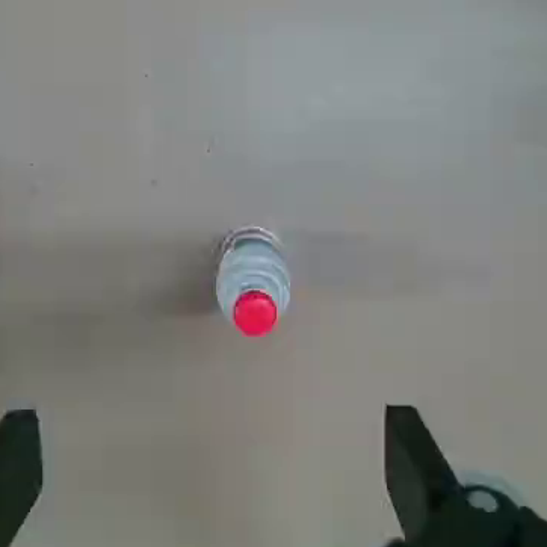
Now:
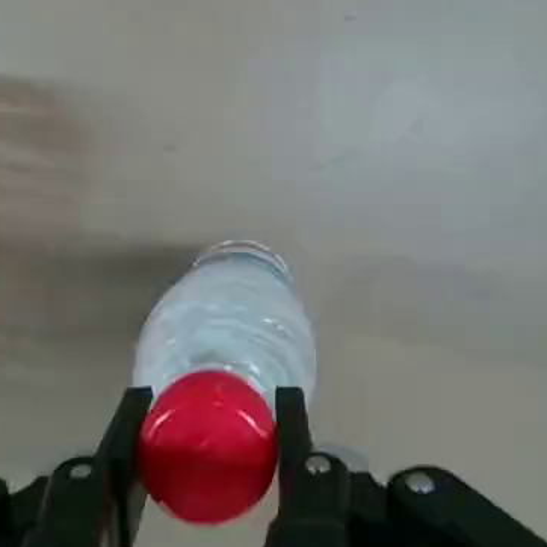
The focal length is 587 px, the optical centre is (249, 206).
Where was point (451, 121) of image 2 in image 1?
[237, 143]
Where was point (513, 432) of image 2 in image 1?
[320, 365]
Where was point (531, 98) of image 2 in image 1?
[293, 118]
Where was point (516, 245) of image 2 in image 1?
[299, 228]
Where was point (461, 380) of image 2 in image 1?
[276, 332]
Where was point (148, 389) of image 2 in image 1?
on the gripper
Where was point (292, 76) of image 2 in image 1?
[115, 125]
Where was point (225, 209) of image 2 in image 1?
[82, 230]
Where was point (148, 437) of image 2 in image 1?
on the gripper
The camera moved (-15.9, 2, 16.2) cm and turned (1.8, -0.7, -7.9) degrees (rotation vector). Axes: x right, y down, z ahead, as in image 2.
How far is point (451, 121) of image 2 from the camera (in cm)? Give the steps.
Same point in image 1: (237, 143)
Lens distortion: small
Without the rotation = (237, 143) rotated by (-1.8, 0.7, 7.9) degrees = (252, 161)
Shift in x = 252 − 451 = -199 px
Pixels from centre = 252 − 249 = 3 px
Depth = (focal length × move right − pixels from centre × move ahead) ÷ shift = (587 × (-15.9) − 3 × 16.2) ÷ (-199) = (-9333.3 − 48.6) ÷ (-199) = -9381.9 ÷ (-199) = 47.1 cm
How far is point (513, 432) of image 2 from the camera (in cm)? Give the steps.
Same point in image 1: (320, 365)
Lens distortion: small
Without the rotation = (320, 365) rotated by (-1.8, 0.7, 7.9) degrees = (304, 394)
Shift in x = 304 − 513 = -209 px
Pixels from centre = 304 − 249 = 55 px
Depth = (focal length × move right − pixels from centre × move ahead) ÷ shift = (587 × (-15.9) − 55 × 16.2) ÷ (-209) = (-9333.3 − 891) ÷ (-209) = -10224.3 ÷ (-209) = 48.9 cm
